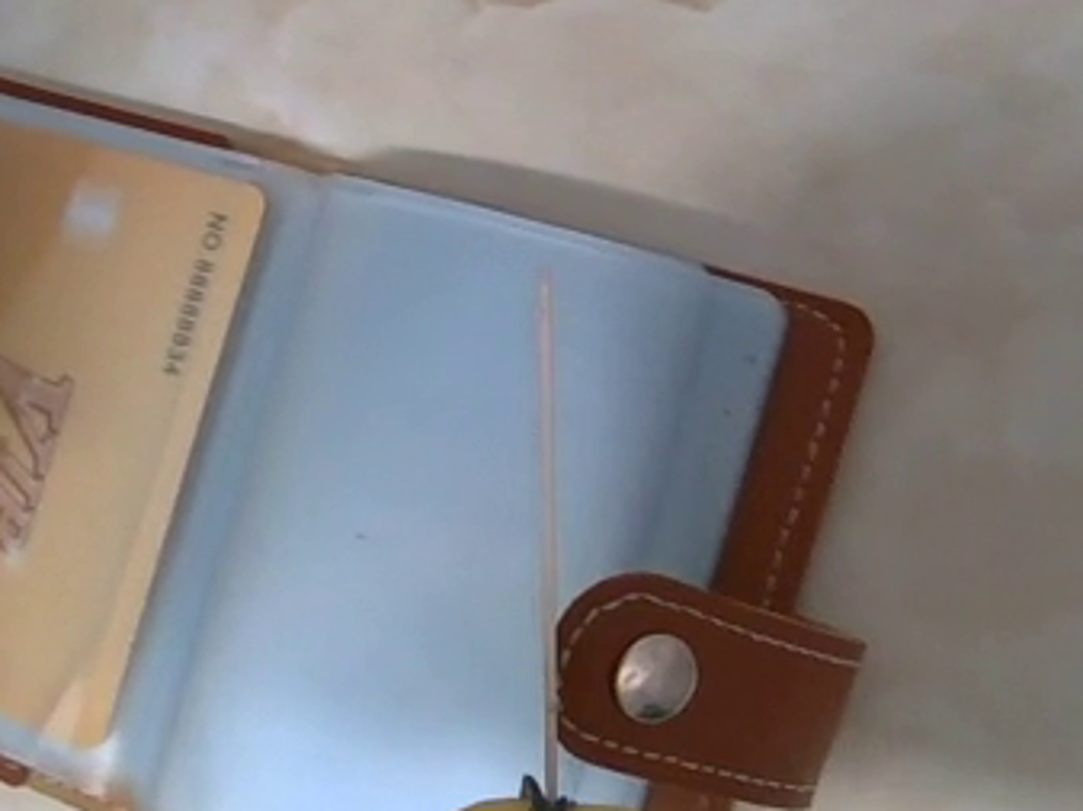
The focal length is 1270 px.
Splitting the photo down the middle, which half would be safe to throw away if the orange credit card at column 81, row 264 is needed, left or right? right
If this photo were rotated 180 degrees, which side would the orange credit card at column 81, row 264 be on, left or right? right
